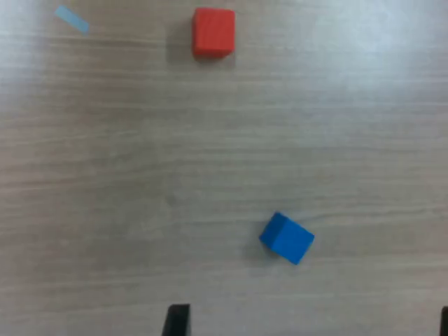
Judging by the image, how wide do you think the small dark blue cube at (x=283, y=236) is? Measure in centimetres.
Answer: 2.5 centimetres
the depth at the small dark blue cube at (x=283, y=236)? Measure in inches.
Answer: 12.0 inches
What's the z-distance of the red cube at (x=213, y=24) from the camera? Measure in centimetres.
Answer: 27.8 centimetres
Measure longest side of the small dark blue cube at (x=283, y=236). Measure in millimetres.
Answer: 35 millimetres
